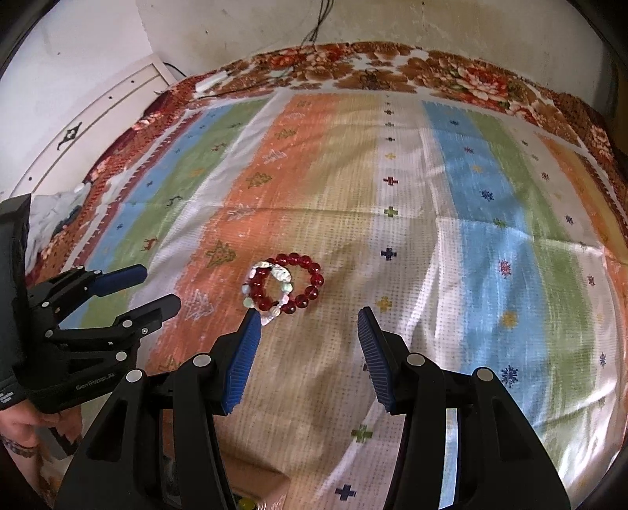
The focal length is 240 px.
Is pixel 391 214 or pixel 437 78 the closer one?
pixel 391 214

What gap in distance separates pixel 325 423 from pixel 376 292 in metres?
0.127

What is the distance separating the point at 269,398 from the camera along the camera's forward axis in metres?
0.182

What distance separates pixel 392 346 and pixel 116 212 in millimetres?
556

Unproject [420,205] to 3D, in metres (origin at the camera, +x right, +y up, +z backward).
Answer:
(0.132, 0.063, -0.270)

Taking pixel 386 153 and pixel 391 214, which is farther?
pixel 386 153

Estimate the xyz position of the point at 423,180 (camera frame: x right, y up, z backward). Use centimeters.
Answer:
(15.1, 10.5, -29.4)

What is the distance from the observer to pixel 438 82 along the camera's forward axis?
1.619ft

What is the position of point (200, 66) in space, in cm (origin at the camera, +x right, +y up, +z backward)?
(-53.6, 91.0, -78.9)

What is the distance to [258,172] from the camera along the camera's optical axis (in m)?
0.356

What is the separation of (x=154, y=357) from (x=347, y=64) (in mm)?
876

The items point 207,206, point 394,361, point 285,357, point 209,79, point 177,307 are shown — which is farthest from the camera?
point 209,79

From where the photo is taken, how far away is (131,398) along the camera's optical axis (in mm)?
50

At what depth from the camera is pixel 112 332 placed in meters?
0.099

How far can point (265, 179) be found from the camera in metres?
0.343

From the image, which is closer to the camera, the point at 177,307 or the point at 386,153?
the point at 177,307

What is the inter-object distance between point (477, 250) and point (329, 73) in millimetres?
676

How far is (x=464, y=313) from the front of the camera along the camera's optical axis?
0.195 meters

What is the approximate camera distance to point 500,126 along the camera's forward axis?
37.3cm

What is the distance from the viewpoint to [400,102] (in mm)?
444

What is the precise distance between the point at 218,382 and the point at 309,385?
13.8 centimetres

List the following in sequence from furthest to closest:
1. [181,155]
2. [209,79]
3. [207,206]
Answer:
1. [209,79]
2. [181,155]
3. [207,206]

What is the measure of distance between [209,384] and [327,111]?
51.5cm
